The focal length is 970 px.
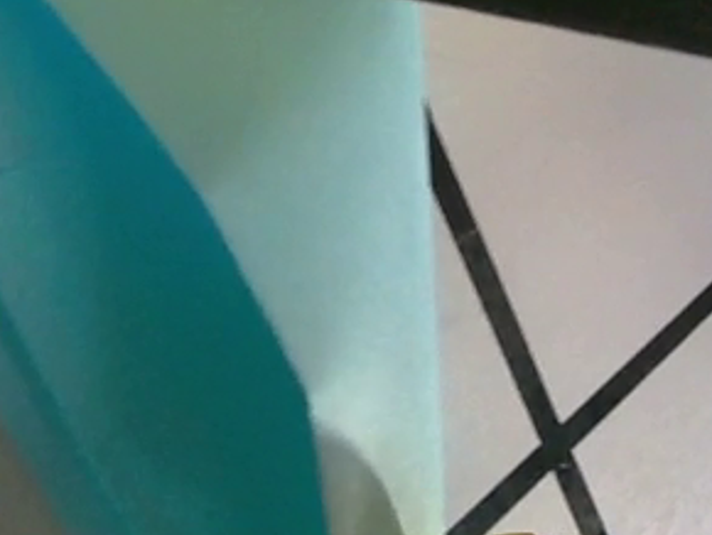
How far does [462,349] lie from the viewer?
0.364 feet

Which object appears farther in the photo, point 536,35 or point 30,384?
point 536,35

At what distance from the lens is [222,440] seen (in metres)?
0.096

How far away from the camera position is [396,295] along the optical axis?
0.346ft

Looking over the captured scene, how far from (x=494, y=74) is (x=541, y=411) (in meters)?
0.041

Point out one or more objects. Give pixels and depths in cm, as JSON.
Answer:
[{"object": "paper", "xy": [148, 256], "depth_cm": 9.1}]

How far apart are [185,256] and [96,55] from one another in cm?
1.9

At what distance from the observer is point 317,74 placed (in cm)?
9.9

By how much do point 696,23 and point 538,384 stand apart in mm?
73

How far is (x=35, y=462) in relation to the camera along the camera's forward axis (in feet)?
0.285

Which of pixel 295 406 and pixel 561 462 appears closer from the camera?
pixel 295 406

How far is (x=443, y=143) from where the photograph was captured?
0.108 metres

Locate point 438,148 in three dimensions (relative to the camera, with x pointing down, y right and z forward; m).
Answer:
(-0.013, 0.009, 0.108)

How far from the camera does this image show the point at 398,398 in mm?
106

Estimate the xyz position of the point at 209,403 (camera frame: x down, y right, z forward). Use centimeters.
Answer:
(1.3, -1.3, 9.5)

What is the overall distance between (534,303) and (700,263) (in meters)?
0.033

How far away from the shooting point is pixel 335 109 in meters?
0.100

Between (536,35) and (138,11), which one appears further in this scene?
(536,35)
